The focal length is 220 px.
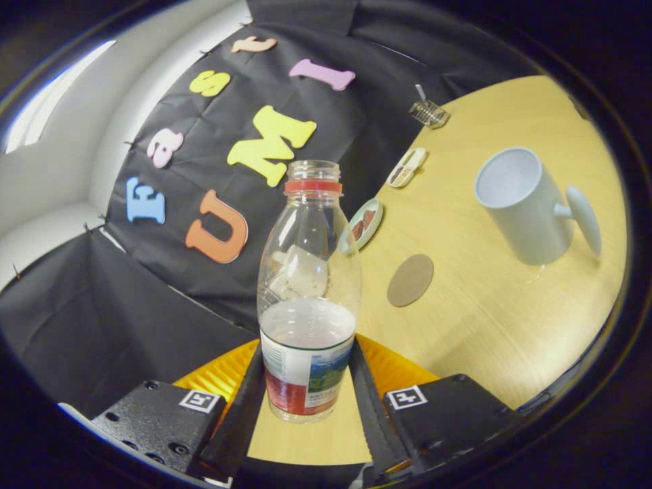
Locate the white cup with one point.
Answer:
(521,204)

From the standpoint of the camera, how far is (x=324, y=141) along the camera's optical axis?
81.5cm

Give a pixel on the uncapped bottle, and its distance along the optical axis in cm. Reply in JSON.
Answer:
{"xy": [308, 292], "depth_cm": 9.7}

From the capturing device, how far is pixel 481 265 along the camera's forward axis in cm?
21.1

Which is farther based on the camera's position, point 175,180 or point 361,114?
point 175,180

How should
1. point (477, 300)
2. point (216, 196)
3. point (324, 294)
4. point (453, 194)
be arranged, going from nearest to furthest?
point (324, 294) < point (477, 300) < point (453, 194) < point (216, 196)

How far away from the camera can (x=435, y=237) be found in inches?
13.16

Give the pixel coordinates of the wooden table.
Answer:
(500, 320)

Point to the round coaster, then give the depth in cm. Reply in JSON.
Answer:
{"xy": [411, 280], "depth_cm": 31.7}

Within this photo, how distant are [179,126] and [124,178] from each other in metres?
0.562

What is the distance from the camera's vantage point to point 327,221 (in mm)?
102

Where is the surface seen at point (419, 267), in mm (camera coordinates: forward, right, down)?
(322, 145, 40)

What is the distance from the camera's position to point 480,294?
0.187 m

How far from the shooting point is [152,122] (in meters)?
0.842

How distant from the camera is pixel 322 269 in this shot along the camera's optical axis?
0.098 metres

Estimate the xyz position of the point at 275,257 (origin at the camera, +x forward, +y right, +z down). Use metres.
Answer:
(0.101, -0.023, 0.007)

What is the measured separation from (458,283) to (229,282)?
976mm

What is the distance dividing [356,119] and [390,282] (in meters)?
0.784

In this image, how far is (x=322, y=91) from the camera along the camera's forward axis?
0.754 metres

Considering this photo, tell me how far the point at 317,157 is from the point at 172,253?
35.31 inches

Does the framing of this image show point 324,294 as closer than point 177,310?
Yes
